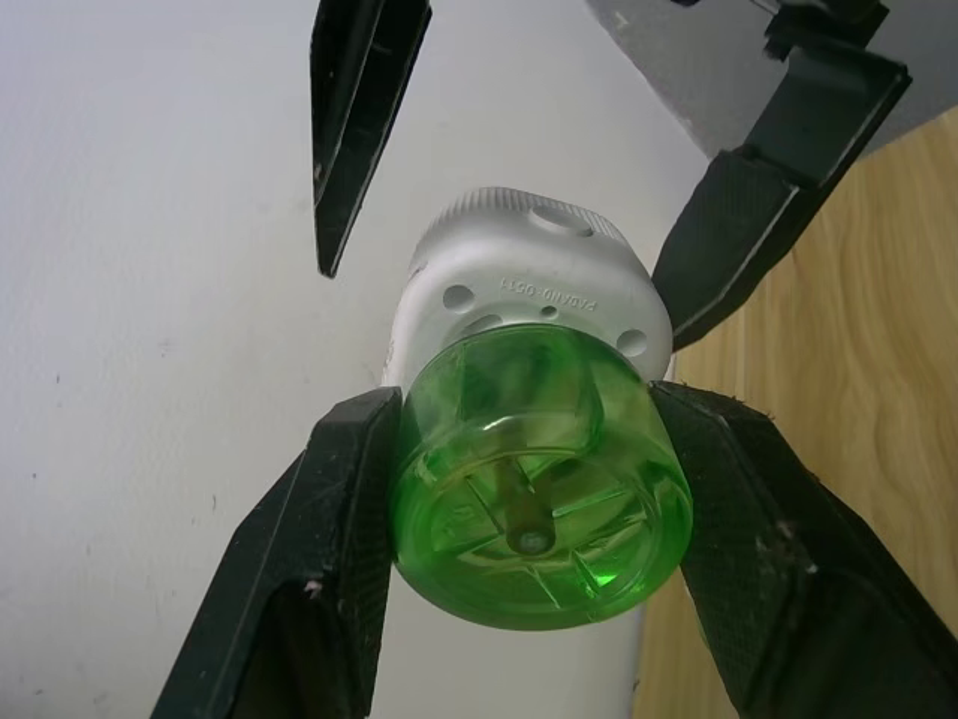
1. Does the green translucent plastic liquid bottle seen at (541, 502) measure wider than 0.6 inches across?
yes
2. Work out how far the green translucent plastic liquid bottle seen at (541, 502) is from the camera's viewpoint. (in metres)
around 0.077 metres
